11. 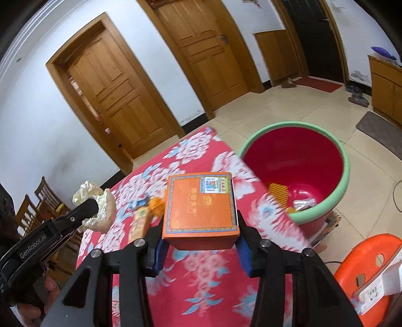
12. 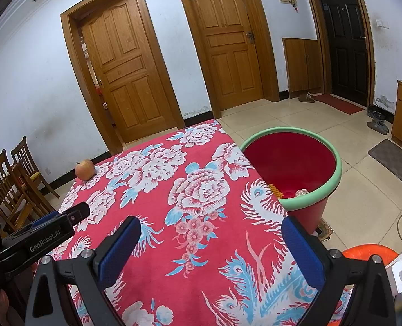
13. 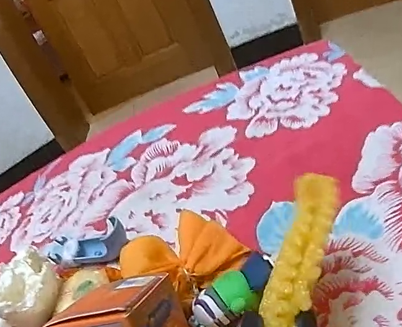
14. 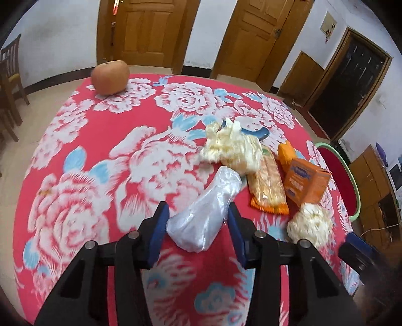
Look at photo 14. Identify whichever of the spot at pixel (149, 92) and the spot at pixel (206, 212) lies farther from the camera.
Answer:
spot at pixel (149, 92)
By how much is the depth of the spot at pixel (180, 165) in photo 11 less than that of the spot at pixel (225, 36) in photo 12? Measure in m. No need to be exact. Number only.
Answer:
1.3
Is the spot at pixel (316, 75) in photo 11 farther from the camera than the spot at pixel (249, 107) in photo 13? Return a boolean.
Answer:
True
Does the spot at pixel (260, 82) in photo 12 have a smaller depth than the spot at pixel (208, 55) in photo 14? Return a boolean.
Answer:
False
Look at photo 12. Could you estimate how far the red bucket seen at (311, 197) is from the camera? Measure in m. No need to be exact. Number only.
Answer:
0.2
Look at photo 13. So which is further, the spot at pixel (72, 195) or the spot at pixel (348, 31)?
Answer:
spot at pixel (348, 31)
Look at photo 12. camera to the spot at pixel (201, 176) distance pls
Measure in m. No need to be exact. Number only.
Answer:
0.3
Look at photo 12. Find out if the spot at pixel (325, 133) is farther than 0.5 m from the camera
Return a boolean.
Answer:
True
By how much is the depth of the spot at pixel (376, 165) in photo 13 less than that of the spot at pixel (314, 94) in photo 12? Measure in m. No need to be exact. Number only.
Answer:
1.9
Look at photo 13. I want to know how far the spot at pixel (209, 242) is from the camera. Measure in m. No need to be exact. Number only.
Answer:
0.2
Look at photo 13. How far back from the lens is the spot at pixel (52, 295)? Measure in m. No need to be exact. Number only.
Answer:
0.2
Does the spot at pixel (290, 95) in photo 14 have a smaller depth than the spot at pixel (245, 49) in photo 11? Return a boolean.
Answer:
False
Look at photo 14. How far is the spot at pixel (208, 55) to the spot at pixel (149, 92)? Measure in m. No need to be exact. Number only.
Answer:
1.6
